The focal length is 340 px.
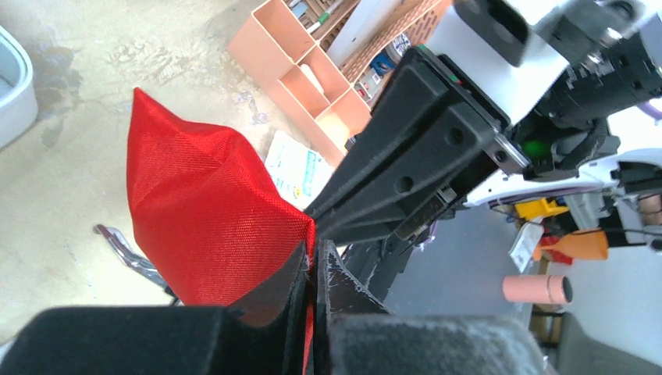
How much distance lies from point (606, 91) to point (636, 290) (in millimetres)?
2631

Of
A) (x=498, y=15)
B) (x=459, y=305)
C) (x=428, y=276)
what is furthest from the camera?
(x=459, y=305)

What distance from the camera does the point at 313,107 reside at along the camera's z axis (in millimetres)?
522

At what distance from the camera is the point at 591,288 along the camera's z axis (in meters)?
2.21

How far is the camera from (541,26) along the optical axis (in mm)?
114

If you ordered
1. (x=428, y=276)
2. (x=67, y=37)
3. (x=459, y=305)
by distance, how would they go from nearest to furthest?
(x=67, y=37)
(x=428, y=276)
(x=459, y=305)

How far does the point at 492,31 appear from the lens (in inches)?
5.54

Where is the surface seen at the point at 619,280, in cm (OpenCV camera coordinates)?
(183.3, 57.7, 214.4)

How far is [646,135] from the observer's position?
27.8cm

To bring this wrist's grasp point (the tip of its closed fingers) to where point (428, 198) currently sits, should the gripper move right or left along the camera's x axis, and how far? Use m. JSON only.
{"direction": "right", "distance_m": 0.059}

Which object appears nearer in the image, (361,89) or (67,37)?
(67,37)

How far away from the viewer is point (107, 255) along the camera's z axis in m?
0.35

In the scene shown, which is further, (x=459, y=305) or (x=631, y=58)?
(x=459, y=305)

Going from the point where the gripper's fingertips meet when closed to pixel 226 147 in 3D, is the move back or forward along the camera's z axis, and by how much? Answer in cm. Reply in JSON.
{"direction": "forward", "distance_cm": 2.7}

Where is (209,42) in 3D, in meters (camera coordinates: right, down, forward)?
(-0.181, -0.212, 0.477)

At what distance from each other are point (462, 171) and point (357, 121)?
0.39 meters

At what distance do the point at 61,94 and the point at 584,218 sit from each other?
133.0 cm

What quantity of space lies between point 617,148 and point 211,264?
0.31 metres

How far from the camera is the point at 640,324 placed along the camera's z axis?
193.7cm

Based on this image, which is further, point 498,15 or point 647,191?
point 647,191

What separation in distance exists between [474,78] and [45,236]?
401 mm

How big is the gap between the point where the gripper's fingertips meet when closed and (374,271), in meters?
0.45

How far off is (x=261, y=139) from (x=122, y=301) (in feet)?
0.88

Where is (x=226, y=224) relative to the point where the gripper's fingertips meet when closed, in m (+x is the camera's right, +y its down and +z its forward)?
(-0.047, -0.008, 0.017)

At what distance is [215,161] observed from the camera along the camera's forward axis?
0.17 meters

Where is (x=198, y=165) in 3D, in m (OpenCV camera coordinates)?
(-0.071, -0.013, 0.172)

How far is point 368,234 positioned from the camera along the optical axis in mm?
212
